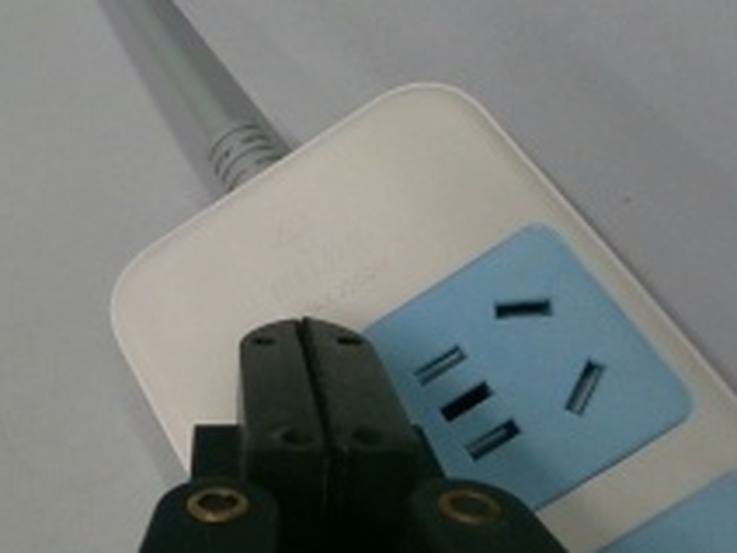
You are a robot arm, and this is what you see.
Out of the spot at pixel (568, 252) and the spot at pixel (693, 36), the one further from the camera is the spot at pixel (693, 36).
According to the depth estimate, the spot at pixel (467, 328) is 114 millimetres from the camera.
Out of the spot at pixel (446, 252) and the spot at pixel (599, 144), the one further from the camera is the spot at pixel (599, 144).
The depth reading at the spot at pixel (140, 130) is 165 millimetres.
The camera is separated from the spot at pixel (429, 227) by 120 millimetres.
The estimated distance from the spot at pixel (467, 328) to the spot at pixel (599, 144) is 59 millimetres.
